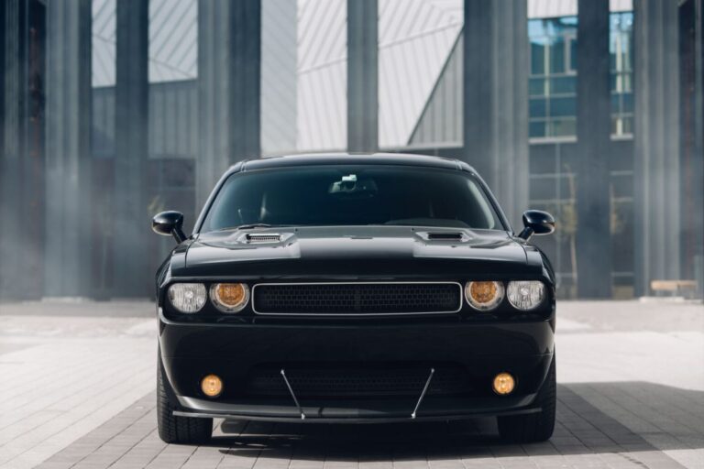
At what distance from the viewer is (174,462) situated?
5.48 m

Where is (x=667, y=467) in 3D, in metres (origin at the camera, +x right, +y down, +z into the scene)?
(1.43, 1.05, 5.28)

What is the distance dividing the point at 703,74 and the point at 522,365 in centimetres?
2365

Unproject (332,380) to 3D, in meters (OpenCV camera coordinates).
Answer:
(-0.09, 0.66, 5.31)

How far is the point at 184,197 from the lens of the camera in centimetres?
4325

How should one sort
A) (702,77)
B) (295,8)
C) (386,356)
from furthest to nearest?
1. (295,8)
2. (702,77)
3. (386,356)

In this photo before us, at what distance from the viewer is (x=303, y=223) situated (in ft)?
21.1

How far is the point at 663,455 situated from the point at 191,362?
2305 millimetres

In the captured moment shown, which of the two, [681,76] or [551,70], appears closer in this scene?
[681,76]

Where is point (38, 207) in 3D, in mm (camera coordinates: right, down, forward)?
(-8325, -717, 30984)

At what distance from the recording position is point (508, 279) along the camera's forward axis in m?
5.38

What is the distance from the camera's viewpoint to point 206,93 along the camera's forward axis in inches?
1129

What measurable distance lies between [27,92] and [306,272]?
1034 inches

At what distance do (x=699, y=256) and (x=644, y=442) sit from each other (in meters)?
21.7

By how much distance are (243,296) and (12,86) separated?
26.4 meters

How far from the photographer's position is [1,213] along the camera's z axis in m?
31.2

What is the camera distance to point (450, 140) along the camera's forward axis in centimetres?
3959

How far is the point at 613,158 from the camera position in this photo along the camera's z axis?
136ft

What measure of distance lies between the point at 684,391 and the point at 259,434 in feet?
11.9

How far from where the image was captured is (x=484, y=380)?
5348 mm

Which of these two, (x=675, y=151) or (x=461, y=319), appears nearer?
(x=461, y=319)

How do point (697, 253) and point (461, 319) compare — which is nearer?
point (461, 319)

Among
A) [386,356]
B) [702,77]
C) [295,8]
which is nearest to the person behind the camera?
[386,356]
